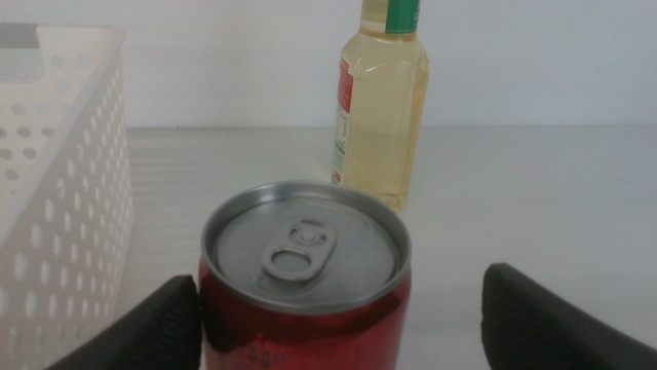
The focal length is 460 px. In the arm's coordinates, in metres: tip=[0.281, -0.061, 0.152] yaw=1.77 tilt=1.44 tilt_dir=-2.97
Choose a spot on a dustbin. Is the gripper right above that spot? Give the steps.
Dustbin: at (62, 185)
Spot straight below the gripper: (343, 306)
Gap right in the image ≈ -0.103 m
Gap up in the image ≈ 0.067 m
Image right, in the arm's axes = (cos(yaw), sin(yaw)) = (cos(1.77), sin(1.77)) = (-0.198, 0.980)
Image up, in the arm's axes = (-sin(yaw), cos(yaw)) = (-0.980, -0.198)
Move = gap right · image right + gap up · image up = -0.103 · (-0.198, 0.980) + 0.067 · (-0.980, -0.198) = (-0.045, -0.114) m
New position = tip + move = (0.281, -0.061) + (-0.045, -0.114) = (0.236, -0.175) m
Distance to move = √((-0.045)² + (-0.114)²) = 0.123 m
Lined up (within 0.02 m)? 0.123 ≥ 0.02, so no
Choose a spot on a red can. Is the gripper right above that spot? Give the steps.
Red can: at (306, 288)
Spot straight below the gripper: (343, 306)
Gap right in the image ≈ -0.010 m
Gap up in the image ≈ -0.008 m (as if seen from straight overhead; perspective puts the point's pixel above the landing spot)
Image right, in the arm's axes = (cos(yaw), sin(yaw)) = (cos(1.77), sin(1.77)) = (-0.198, 0.980)
Image up, in the arm's axes = (-sin(yaw), cos(yaw)) = (-0.980, -0.198)
Move = gap right · image right + gap up · image up = -0.010 · (-0.198, 0.980) + (-0.008) · (-0.980, -0.198) = (0.010, -0.008) m
New position = tip + move = (0.281, -0.061) + (0.010, -0.008) = (0.291, -0.069) m
Distance to move = √(0.010² + (-0.008)²) = 0.013 m
Lined up (within 0.02 m)? 0.013 < 0.02, so yes
